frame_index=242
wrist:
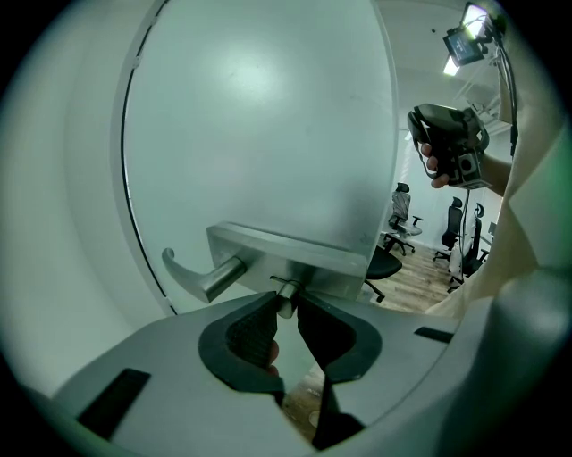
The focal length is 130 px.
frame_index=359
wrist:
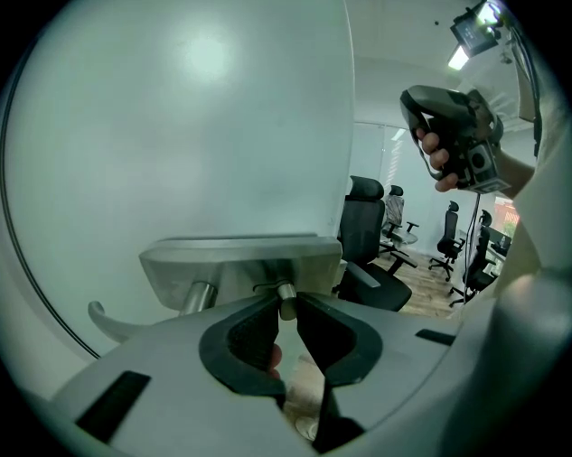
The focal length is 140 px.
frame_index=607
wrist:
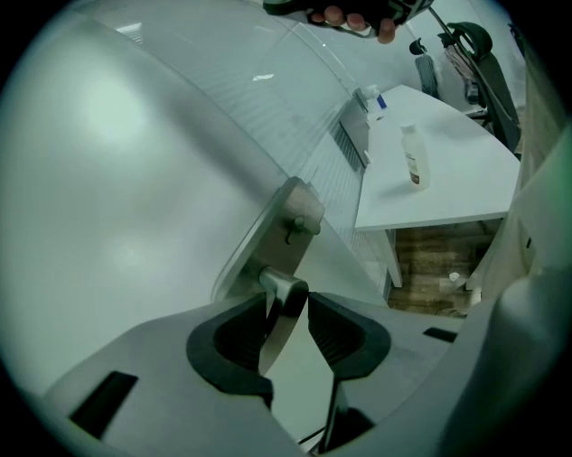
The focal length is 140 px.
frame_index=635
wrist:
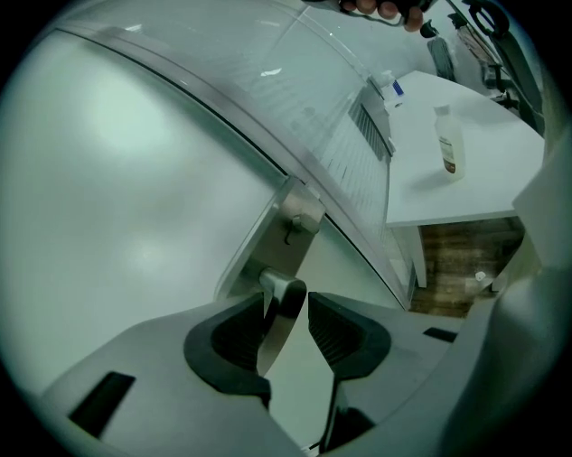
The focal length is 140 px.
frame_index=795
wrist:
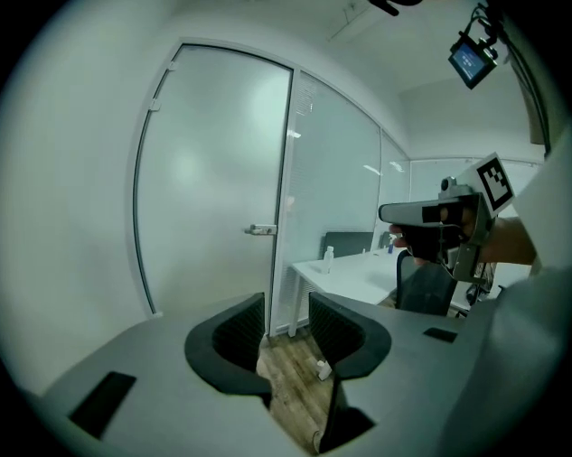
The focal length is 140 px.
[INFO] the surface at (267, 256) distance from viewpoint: 1.0 m
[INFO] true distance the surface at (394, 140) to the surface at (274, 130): 1.9 m
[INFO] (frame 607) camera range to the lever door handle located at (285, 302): 0.1 m
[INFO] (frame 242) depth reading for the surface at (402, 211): 2.0 m
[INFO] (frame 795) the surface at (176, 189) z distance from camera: 0.6 m
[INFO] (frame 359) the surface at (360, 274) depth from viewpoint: 0.7 m
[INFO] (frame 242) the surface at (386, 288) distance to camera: 1.3 m
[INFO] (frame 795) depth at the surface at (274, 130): 0.8 m
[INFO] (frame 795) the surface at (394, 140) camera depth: 1.5 m
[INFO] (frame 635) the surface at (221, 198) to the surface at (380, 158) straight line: 0.6 m
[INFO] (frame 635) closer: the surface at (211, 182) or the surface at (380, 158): the surface at (211, 182)
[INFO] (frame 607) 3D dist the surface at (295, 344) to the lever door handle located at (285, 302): 0.3 m
